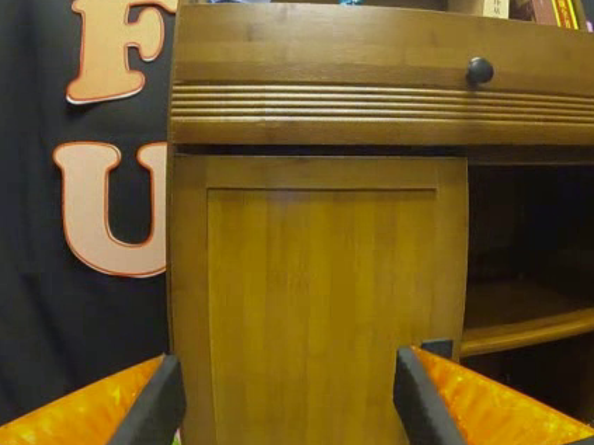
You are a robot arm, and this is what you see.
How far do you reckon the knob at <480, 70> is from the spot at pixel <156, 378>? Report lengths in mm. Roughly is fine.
386

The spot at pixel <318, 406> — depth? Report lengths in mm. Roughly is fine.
424

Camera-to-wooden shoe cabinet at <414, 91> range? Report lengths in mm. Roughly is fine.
389

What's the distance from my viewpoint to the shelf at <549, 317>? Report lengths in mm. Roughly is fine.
512

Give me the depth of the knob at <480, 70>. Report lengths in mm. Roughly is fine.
372

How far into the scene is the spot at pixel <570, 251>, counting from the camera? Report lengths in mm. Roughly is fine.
627

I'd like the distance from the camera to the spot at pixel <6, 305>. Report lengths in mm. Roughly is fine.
873

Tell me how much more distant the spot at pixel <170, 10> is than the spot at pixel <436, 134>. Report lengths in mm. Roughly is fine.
482

